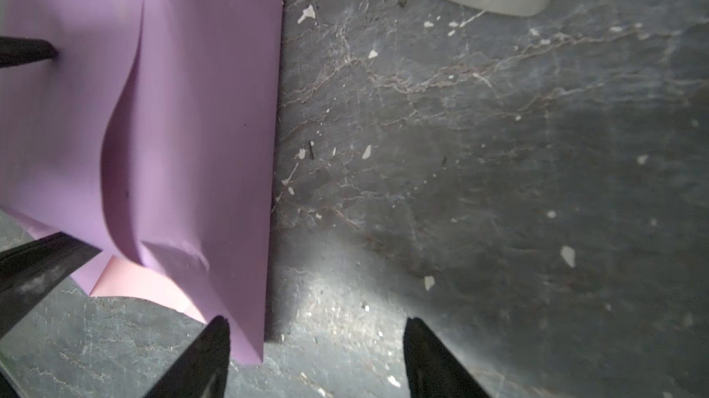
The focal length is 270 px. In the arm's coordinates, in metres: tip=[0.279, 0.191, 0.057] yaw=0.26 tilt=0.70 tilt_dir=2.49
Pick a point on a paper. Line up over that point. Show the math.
Paper: pixel (134, 142)
Spot straight below the gripper: (358, 287)
Offset right in the picture ≈ -0.052 m
Offset up in the picture ≈ 0.059 m
Picture right, in the arm's axes = (cos(yaw), sin(yaw)) = (cos(0.26), sin(0.26)) = (0.966, 0.257)
Picture up, in the arm's axes = (-sin(yaw), cos(yaw)) = (-0.257, 0.966)
Move = offset right · picture right + offset up · picture up = -0.052 · (0.966, 0.257) + 0.059 · (-0.257, 0.966) = (-0.065, 0.044) m
New position = tip + move = (0.279, 0.191) + (-0.065, 0.044) = (0.214, 0.235) m
Length of the move = √((-0.065)² + 0.044²) = 0.078 m
Lined up before the move (within 0.02 m)? 0.078 ≥ 0.02, so no
